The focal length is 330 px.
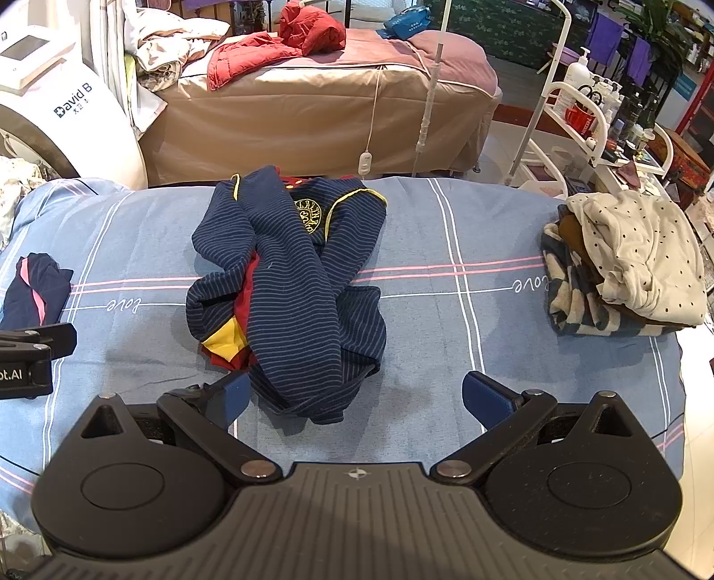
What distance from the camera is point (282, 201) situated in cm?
37.7

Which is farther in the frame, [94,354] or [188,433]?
[94,354]

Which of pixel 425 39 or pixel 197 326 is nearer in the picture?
pixel 197 326

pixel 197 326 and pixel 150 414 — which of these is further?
pixel 197 326

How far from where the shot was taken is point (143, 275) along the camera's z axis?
393 mm

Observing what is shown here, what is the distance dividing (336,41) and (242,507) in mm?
1198

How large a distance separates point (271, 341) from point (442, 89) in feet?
3.371

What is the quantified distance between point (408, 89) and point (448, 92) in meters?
0.142

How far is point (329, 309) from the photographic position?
287mm

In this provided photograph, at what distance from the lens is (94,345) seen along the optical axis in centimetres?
32.9

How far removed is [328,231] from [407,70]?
83.6 cm

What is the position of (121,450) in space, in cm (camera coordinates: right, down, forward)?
(-5.1, 3.3, 5.1)

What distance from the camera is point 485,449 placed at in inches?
2.47

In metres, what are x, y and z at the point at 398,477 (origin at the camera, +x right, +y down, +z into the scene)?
(0.007, 0.034, 0.055)

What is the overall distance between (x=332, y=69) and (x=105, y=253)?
2.736ft

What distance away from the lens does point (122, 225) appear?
17.42 inches

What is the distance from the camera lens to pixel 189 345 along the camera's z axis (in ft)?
1.142

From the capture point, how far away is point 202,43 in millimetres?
951

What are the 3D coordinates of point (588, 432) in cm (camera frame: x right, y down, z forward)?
(5.4, 3.2, 6.0)

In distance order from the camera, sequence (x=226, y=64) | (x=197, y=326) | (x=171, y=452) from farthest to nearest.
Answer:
1. (x=226, y=64)
2. (x=197, y=326)
3. (x=171, y=452)

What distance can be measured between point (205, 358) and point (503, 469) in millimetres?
357

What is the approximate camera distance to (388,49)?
0.968 metres

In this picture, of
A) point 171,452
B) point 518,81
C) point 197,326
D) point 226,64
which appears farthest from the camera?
point 518,81
